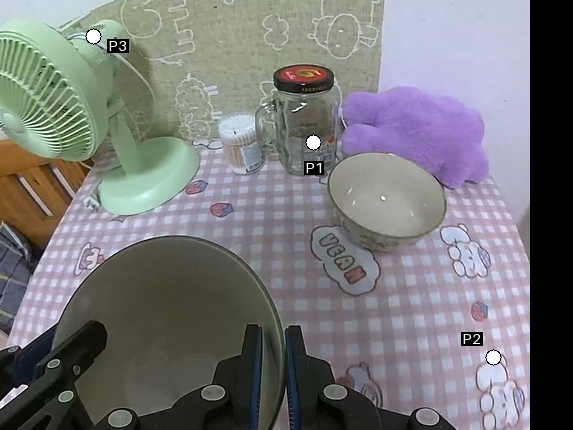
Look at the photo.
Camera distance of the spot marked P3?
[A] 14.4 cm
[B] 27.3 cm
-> [B]
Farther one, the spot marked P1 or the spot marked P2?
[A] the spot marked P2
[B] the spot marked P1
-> [B]
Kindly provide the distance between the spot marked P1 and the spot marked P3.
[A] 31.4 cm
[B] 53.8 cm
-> [A]
